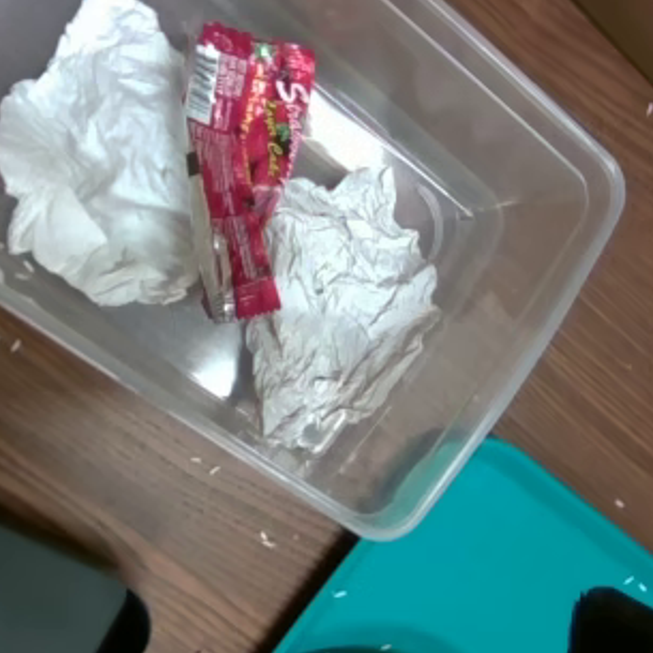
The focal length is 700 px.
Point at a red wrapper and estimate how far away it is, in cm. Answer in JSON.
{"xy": [249, 90], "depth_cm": 32.4}
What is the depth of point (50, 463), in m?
0.354
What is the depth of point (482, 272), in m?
0.372
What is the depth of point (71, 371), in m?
0.352
